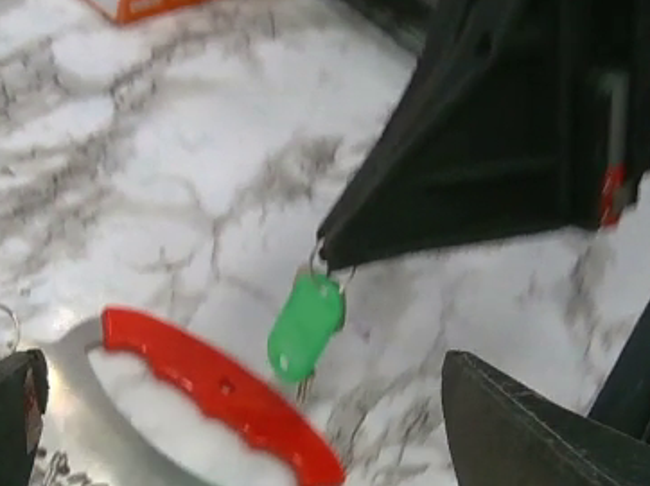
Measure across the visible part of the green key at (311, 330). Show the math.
Real size ≈ 2.0 cm
Endpoints: (279, 314), (329, 339)
Apparent size = √((329 - 279)² + (339 - 314)²) = 56 px
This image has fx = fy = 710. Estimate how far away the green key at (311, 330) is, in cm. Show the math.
Depth = focal length · real size / apparent size = 710 · 2.0 / 56 = 25.4 cm
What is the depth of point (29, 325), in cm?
27.6
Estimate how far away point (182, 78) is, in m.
0.424
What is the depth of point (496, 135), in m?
0.226
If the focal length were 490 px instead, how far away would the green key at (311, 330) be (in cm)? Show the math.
Depth = focal length · real size / apparent size = 490 · 2.0 / 56 = 17.5 cm
